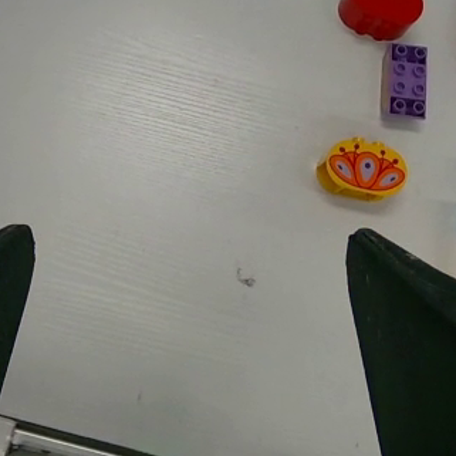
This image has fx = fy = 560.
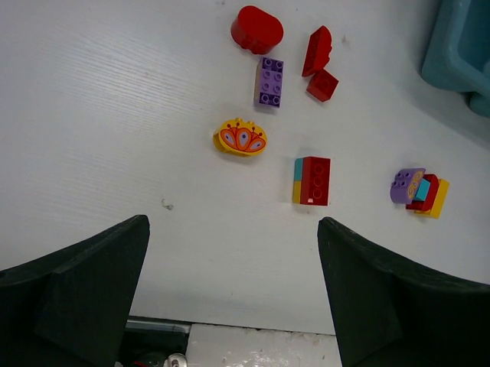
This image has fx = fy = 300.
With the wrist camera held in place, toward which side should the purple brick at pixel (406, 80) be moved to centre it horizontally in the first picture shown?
left
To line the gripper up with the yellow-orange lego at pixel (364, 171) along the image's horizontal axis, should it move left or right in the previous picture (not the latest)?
right
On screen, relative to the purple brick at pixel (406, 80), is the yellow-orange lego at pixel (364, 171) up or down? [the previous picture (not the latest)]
down
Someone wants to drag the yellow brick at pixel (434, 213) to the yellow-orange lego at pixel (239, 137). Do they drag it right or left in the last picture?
left
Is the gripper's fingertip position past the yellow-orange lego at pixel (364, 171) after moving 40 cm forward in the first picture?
Yep
